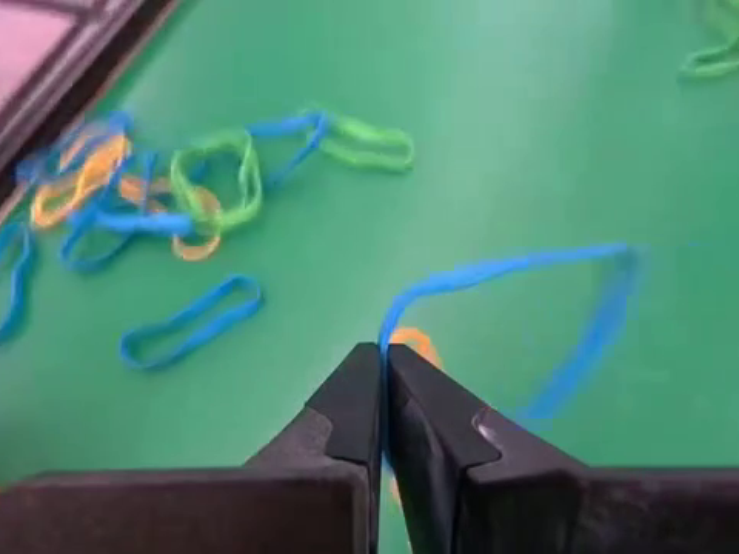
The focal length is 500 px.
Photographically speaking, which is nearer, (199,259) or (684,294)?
(684,294)

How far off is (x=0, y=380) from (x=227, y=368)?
0.409ft

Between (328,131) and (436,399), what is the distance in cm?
25.4

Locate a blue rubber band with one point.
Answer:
(514, 300)

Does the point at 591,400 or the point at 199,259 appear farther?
the point at 199,259

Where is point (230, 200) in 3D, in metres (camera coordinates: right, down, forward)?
(-0.082, -0.044, 0.287)

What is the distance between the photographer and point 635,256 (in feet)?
0.830

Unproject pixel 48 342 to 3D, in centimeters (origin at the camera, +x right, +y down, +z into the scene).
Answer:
(-17.4, 3.5, 25.7)

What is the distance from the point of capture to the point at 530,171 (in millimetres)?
281

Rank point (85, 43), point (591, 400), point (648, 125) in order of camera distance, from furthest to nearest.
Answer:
point (85, 43) → point (648, 125) → point (591, 400)

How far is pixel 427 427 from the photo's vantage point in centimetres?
7.1

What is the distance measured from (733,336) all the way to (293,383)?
20.0 cm

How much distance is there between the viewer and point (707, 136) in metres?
0.281

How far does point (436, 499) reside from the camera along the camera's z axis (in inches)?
2.72

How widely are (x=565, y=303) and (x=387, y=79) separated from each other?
0.591ft

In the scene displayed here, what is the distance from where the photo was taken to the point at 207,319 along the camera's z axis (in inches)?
10.02

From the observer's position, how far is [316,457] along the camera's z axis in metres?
0.060

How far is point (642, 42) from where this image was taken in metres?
0.317
